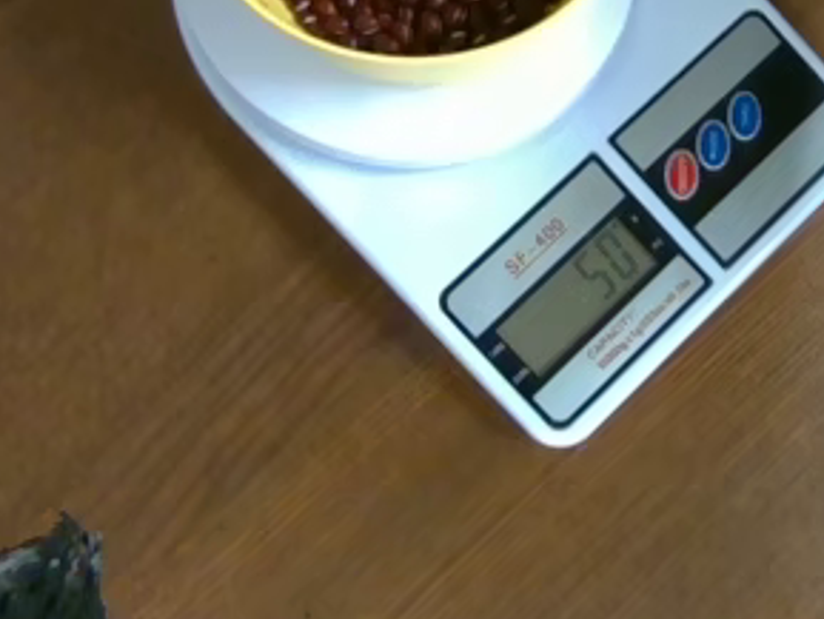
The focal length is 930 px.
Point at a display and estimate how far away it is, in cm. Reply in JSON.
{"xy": [608, 266], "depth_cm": 28.9}
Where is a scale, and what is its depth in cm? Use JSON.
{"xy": [563, 198], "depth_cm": 28.7}
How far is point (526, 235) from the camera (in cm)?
28.5
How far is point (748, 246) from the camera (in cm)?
29.5
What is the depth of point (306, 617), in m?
0.28
